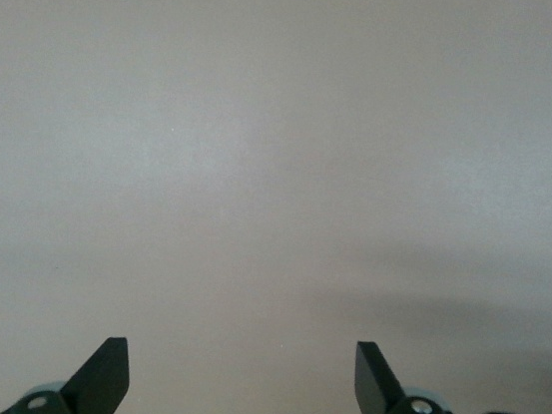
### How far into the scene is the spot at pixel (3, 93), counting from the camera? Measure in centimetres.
~55.9 centimetres

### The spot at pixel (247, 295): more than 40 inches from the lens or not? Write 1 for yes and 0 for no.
0

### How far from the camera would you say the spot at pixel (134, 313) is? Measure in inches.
~22.2 inches

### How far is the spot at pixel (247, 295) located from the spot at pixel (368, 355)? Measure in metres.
~0.433 metres

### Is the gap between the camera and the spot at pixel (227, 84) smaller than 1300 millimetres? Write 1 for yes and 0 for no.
1

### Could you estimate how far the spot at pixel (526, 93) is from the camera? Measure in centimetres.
~52.8 centimetres

